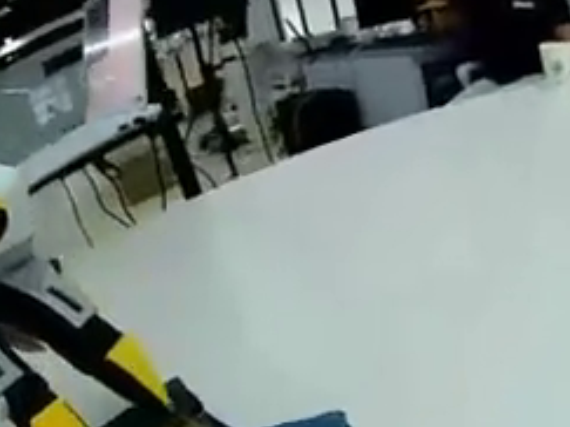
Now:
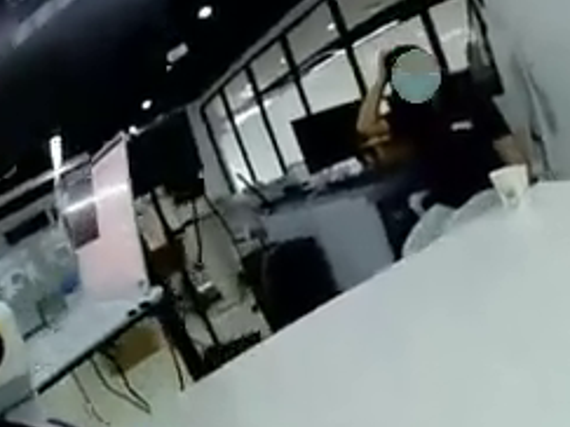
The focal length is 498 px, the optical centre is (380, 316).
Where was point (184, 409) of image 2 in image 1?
[159, 227]
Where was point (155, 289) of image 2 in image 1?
[153, 106]
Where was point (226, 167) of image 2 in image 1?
[278, 15]
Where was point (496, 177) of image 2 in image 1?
[545, 49]
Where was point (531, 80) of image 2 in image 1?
out of view
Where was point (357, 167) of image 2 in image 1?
[409, 28]
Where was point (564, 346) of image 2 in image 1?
out of view
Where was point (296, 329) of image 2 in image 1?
[298, 164]
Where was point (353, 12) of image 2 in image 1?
out of view
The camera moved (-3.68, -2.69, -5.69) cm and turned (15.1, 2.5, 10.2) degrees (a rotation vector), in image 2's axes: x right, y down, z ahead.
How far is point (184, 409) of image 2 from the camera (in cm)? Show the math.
Same point in image 1: (159, 227)
Lens distortion: too large to triangulate
Depth ≈ 61.3 cm
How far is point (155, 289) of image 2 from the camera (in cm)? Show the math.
Same point in image 1: (153, 106)
Lens distortion: too large to triangulate
Depth ≈ 68.4 cm
